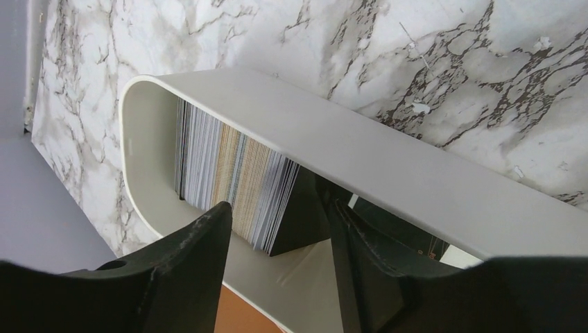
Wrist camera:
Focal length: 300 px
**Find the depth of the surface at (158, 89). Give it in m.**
0.164

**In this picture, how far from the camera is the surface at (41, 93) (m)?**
0.377

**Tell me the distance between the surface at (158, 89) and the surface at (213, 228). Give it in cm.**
9.5

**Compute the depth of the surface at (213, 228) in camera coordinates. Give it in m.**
0.112

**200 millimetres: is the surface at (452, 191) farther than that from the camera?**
Nope

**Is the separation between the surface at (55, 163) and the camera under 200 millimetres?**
Nope

